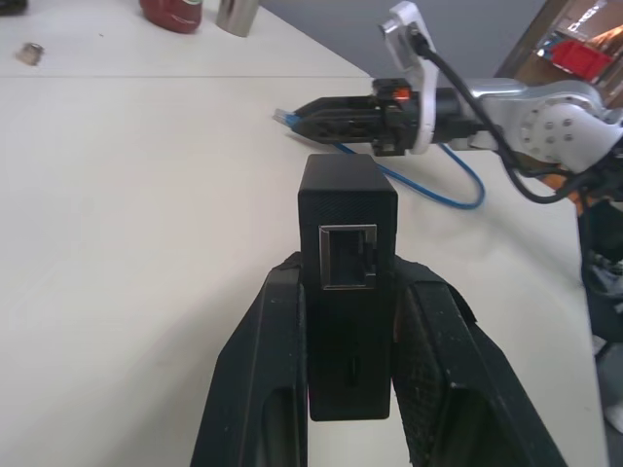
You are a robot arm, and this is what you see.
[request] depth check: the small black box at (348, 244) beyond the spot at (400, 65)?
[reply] Nope
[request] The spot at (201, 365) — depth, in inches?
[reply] The range from the camera to the spot at (201, 365) is 5.7 in.
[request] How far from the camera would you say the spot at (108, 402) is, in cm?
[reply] Relative to the camera, the spot at (108, 402) sits at a depth of 12.3 cm.
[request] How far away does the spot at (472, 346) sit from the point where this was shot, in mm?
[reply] Looking through the camera, the spot at (472, 346) is about 63 mm away.
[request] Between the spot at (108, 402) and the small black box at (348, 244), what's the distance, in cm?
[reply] Going straight from the spot at (108, 402) to the small black box at (348, 244) covers 10.1 cm.
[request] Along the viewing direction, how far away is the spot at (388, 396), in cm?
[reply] The spot at (388, 396) lies at roughly 8.5 cm from the camera.
